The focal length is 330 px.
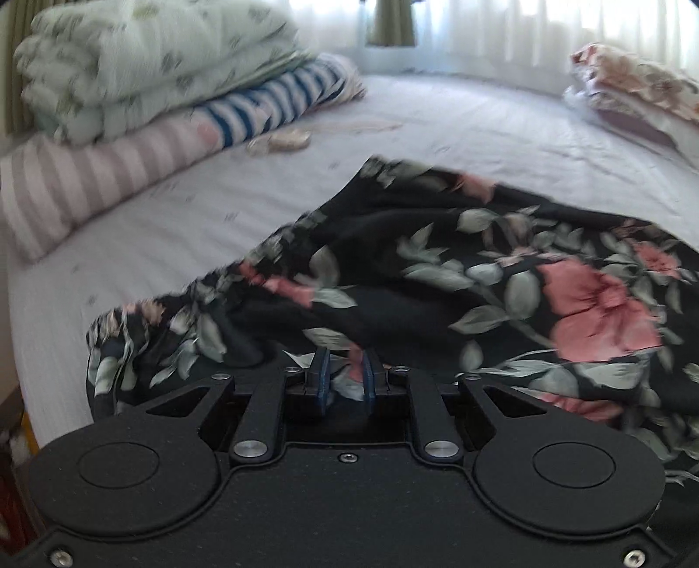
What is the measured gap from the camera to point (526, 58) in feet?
3.622

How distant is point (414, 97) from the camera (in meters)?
0.816

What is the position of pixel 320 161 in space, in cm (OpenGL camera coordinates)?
(-3.5, 15.1, -41.0)

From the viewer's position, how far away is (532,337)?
16.4 centimetres

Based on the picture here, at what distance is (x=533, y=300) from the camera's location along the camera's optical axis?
0.585 feet

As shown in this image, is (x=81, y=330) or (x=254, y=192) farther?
(x=254, y=192)

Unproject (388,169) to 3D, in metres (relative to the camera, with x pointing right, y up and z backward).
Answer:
(0.036, 0.094, -0.277)

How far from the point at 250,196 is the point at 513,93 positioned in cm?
124.1

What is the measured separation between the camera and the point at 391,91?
0.891 m

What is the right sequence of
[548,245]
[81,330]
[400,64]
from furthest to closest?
[400,64]
[548,245]
[81,330]

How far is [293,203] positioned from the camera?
0.319 m

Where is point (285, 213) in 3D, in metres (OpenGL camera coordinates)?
(-0.059, 0.059, -0.303)

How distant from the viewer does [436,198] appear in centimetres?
26.8

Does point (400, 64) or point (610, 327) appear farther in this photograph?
point (400, 64)

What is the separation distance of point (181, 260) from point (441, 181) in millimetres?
236

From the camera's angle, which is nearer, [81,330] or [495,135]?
[81,330]

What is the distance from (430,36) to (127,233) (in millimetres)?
1655

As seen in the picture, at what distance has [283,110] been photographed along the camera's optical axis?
0.563 m

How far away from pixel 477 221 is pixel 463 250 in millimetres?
30

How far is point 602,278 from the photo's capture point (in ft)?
0.597

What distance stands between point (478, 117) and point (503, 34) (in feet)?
3.279

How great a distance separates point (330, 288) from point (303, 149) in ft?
1.037

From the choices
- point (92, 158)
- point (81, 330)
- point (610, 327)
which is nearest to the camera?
point (610, 327)
